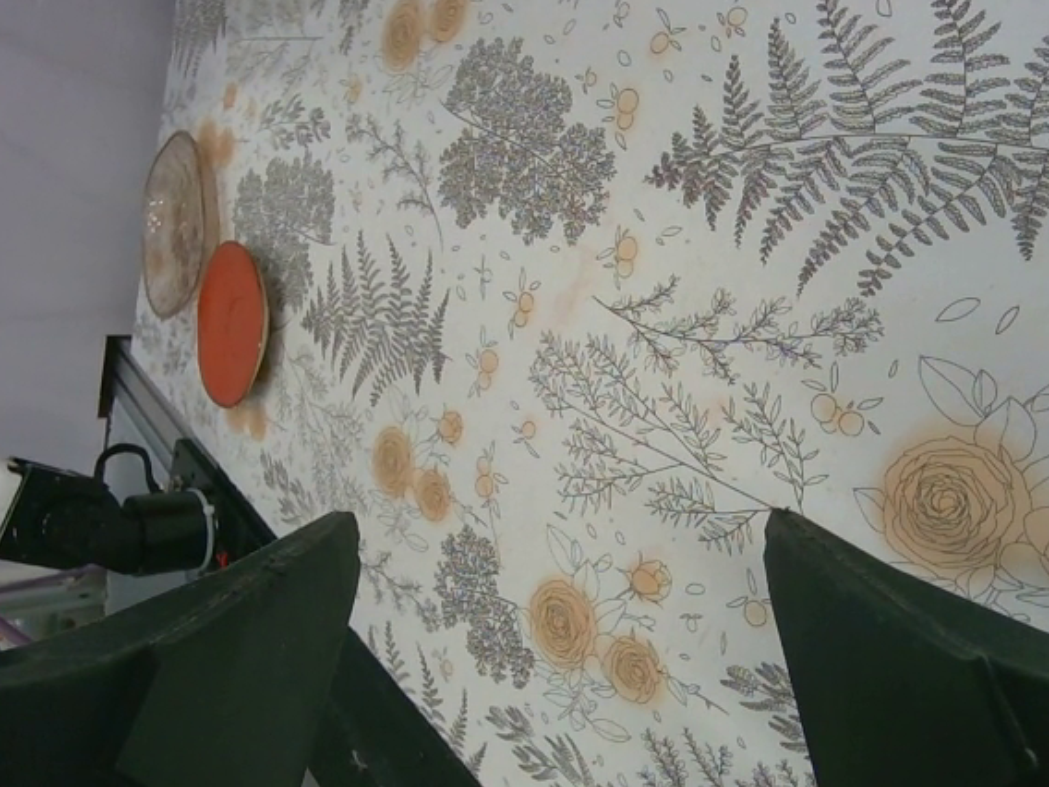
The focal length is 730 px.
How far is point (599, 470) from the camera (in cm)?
30.7
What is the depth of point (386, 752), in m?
0.42
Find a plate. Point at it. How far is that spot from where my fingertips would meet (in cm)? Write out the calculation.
Where the fingertips would meet: at (560, 526), depth ≈ 14.9 cm
Plate: at (231, 303), depth ≈ 52.9 cm
Ahead = object depth − fingertip depth = 52.9 − 14.9 = 38.0 cm
Right of the fingertips ≈ -24.5 cm
Down from the fingertips ≈ -11.4 cm
Straight-line distance = √(ahead² + right² + down²) = √(38.0² + (-24.5)² + (-11.4)²) = 46.6 cm
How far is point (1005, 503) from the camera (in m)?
0.20
